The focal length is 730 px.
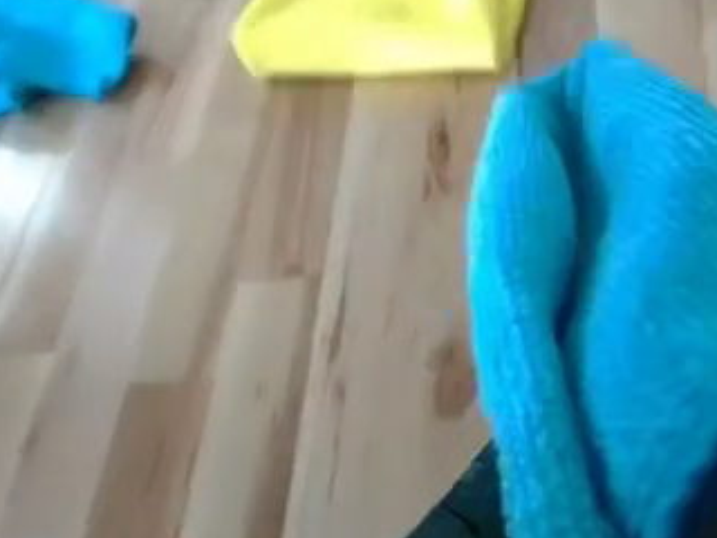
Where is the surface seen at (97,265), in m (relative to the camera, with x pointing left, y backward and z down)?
(0.128, -0.396, 0.000)

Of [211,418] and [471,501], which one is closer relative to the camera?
[471,501]

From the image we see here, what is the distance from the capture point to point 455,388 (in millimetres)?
289

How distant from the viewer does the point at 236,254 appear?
37.0cm

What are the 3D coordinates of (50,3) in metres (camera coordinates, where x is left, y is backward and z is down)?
(0.179, -0.485, -0.157)

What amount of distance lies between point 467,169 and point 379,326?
90 mm

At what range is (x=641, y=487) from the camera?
71mm

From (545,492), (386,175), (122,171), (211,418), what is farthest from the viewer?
(122,171)

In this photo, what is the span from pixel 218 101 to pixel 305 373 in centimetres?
19.1

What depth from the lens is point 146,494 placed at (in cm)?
31.3

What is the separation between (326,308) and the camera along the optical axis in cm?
33.4

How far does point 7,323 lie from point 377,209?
194 mm

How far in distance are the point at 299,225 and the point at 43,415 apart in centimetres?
14.4

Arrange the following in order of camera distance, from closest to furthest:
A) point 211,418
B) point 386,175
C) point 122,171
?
point 211,418, point 386,175, point 122,171

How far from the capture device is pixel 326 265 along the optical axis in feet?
1.137

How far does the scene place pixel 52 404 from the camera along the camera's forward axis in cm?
35.6

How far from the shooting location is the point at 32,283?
405 millimetres

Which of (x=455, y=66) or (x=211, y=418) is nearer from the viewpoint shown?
(x=211, y=418)

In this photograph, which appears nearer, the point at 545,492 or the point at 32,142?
the point at 545,492

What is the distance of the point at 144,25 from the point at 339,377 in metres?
0.303

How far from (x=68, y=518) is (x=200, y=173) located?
18.2 cm

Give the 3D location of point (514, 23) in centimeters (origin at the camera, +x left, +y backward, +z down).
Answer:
(-8.2, -38.1, -12.8)

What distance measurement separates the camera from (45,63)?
478 mm
